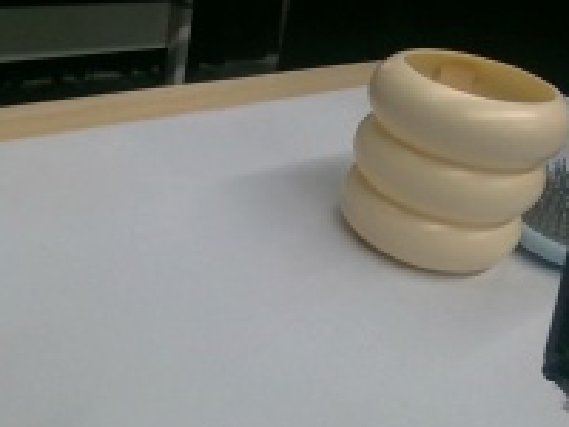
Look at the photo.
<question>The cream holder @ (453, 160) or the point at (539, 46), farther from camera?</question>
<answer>point at (539, 46)</answer>
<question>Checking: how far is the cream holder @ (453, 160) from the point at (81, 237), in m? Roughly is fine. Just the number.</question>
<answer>0.19</answer>
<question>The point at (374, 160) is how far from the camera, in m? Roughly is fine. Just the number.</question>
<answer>0.34</answer>
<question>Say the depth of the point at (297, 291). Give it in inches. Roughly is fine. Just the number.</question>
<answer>12</answer>
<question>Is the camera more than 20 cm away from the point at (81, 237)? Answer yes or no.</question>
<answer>Yes.</answer>
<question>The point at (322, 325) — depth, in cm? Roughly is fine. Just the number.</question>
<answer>30</answer>
